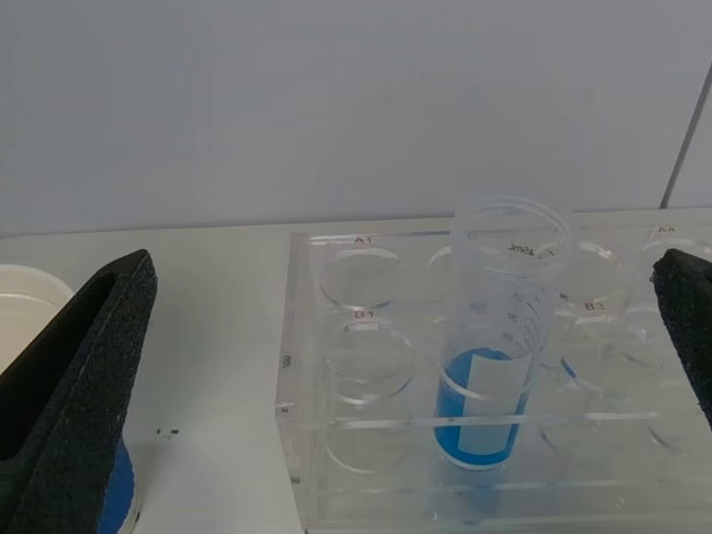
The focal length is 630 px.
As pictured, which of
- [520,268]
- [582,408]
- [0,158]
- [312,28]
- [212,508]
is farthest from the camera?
[0,158]

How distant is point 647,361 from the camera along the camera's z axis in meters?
0.237

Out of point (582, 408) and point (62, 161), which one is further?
point (62, 161)

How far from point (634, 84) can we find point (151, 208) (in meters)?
0.254

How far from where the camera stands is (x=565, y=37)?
11.04 inches

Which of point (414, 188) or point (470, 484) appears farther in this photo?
point (414, 188)

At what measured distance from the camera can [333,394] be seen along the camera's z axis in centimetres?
22.5

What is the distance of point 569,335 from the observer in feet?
0.811

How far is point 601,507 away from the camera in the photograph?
237 millimetres

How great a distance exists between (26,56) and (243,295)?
149 millimetres

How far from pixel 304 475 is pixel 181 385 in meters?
0.108

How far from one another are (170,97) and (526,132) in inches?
6.84

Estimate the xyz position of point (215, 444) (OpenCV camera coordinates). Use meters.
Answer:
(-0.061, 0.077, 0.269)

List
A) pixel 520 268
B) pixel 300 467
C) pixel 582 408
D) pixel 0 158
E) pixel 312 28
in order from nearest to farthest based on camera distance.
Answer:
pixel 520 268 → pixel 300 467 → pixel 582 408 → pixel 312 28 → pixel 0 158

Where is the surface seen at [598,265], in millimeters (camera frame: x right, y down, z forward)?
(106, -1, 276)

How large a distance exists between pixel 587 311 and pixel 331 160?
0.148 metres

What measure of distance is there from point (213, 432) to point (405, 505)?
0.090 m

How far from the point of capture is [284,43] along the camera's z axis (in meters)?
0.283

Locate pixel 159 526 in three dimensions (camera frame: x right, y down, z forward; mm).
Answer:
(-77, 102, 243)

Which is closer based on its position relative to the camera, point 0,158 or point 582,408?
point 582,408

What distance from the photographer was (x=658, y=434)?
0.223m

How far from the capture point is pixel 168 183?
337 millimetres

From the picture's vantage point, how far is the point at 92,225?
0.357 m
